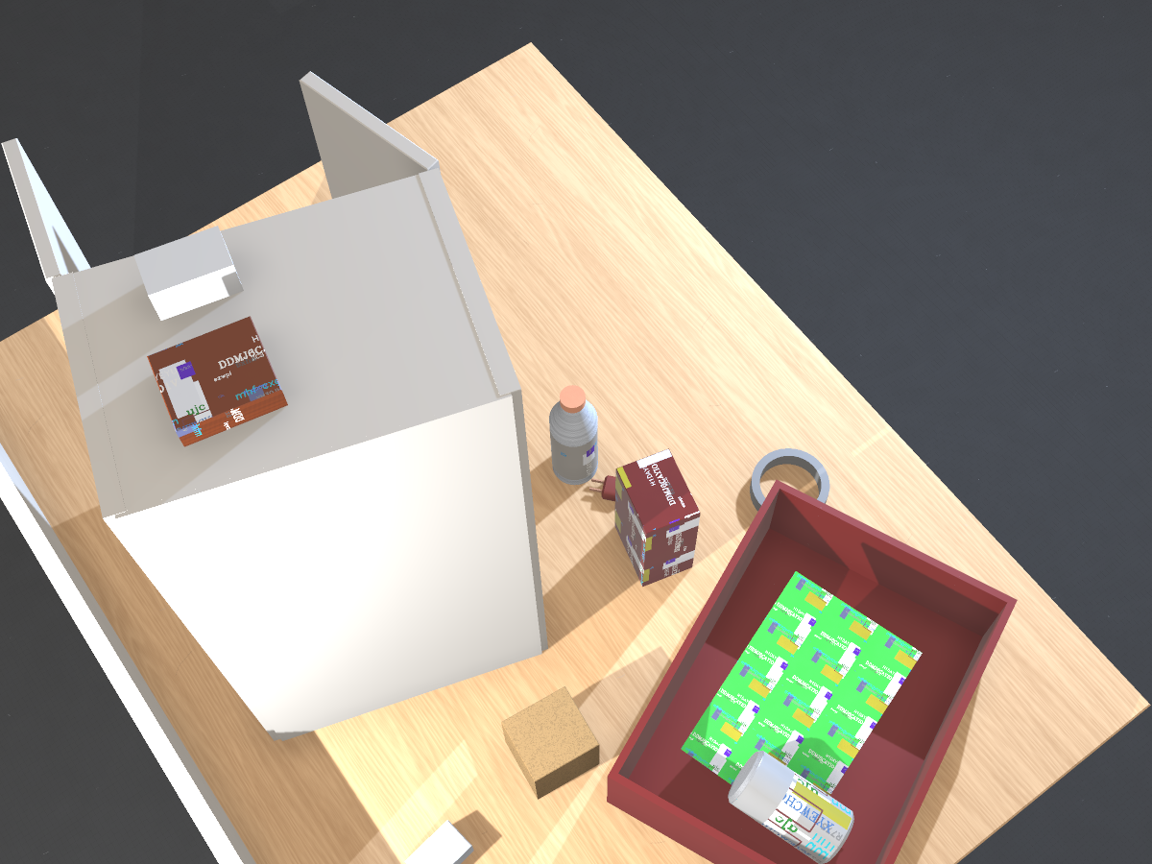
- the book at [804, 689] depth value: 5 feet
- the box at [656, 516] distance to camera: 5 feet
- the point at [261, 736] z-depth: 6 feet
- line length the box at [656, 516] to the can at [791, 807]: 1 foot
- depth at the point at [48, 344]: 6 feet
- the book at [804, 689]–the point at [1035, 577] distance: 4 feet
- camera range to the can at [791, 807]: 5 feet
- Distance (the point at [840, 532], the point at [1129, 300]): 5 feet
